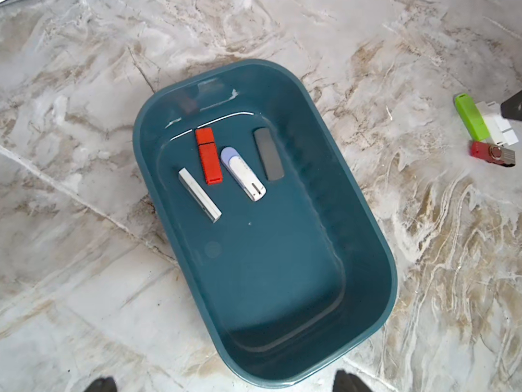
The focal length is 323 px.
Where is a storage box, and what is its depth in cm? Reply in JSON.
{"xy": [265, 269], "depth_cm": 31.3}
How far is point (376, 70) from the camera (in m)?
0.391
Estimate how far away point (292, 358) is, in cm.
27.0
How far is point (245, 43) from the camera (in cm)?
37.0
